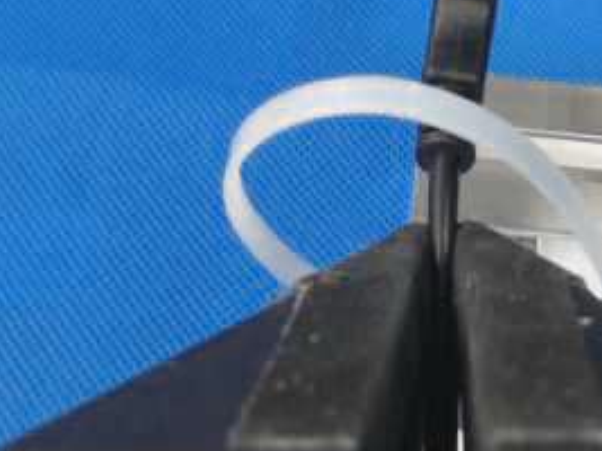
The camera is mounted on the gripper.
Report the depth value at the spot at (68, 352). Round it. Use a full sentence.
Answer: The estimated depth of the spot at (68, 352) from the camera is 0.23 meters.
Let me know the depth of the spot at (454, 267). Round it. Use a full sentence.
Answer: In camera coordinates, the spot at (454, 267) has a depth of 0.14 meters.
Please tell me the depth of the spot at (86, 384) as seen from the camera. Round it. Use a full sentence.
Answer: The camera sees the spot at (86, 384) at a depth of 0.22 meters.
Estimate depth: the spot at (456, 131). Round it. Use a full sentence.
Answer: The range from the camera to the spot at (456, 131) is 0.15 meters.
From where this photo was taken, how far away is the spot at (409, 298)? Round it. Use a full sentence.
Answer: Relative to the camera, the spot at (409, 298) sits at a depth of 0.13 meters.
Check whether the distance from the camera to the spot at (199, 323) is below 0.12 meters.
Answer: no
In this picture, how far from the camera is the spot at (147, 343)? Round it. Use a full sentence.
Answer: By my estimate, the spot at (147, 343) is 0.23 meters from the camera.
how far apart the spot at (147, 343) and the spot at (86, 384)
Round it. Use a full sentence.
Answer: The spot at (147, 343) and the spot at (86, 384) sit about 0.01 meters from each other.
